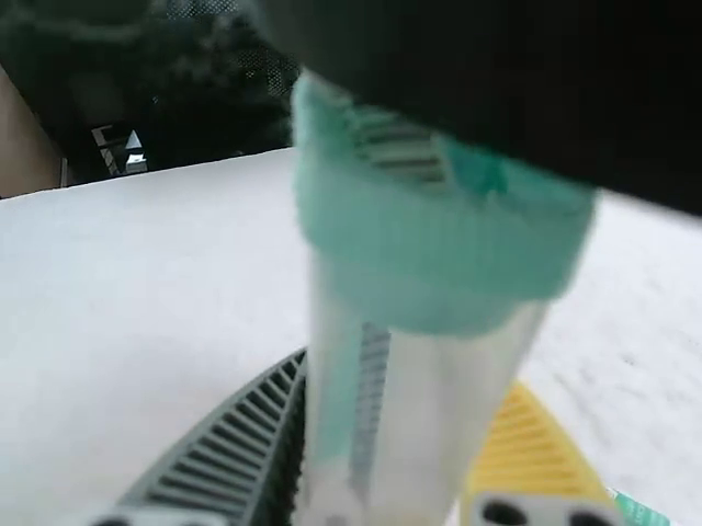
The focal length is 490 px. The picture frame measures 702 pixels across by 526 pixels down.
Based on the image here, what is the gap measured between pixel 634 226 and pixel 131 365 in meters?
0.371

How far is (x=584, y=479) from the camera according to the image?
8.5cm

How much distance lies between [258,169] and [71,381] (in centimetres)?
25.0

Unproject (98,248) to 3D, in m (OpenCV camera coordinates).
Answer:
(-0.200, -0.013, 0.393)

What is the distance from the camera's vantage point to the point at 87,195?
0.450 metres

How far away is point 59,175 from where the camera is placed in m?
1.269

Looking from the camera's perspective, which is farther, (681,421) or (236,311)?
(236,311)

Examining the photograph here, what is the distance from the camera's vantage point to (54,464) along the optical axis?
0.259m

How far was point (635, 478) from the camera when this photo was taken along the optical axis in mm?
238

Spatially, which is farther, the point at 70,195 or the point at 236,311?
the point at 70,195

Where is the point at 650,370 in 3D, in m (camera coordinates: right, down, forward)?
(0.171, 0.060, 0.283)

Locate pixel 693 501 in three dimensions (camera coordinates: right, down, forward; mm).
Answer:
(159, 110, 228)

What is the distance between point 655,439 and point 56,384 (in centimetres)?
33.5

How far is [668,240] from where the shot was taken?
36.7cm

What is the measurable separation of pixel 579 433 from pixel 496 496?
209 millimetres

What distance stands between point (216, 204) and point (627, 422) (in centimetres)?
34.1

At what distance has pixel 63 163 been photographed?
132.9cm

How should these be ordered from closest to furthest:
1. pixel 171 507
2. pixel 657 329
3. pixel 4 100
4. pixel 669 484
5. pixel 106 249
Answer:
pixel 171 507, pixel 669 484, pixel 657 329, pixel 106 249, pixel 4 100

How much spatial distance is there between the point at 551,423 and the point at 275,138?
0.586 metres

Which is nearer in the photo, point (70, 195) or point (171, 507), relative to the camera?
point (171, 507)

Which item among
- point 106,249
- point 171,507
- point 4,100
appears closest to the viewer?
point 171,507

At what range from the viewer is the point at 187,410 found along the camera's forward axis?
0.279m

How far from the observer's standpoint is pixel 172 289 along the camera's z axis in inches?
13.94
